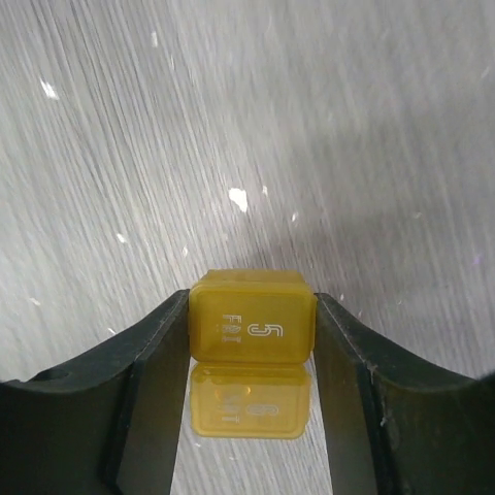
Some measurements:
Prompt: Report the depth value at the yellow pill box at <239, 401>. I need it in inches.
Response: 5.3 inches.

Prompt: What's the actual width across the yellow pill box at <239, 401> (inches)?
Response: 1.0 inches.

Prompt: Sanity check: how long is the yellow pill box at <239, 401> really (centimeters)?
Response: 3.9 centimeters.

